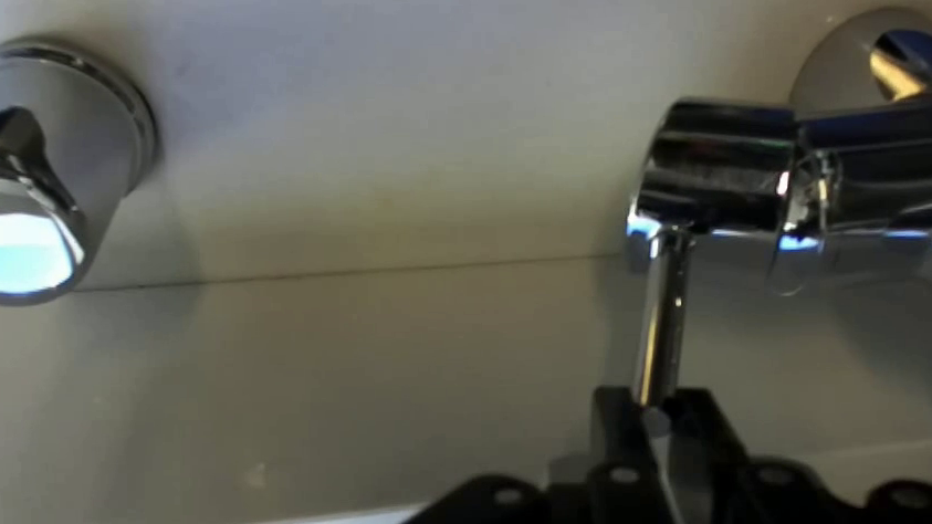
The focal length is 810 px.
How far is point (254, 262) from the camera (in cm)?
26.4
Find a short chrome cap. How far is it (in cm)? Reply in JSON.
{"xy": [12, 181], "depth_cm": 17.4}
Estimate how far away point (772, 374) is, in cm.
25.1
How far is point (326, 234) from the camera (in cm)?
26.2
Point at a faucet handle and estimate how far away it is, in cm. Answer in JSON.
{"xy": [665, 320], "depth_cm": 18.1}
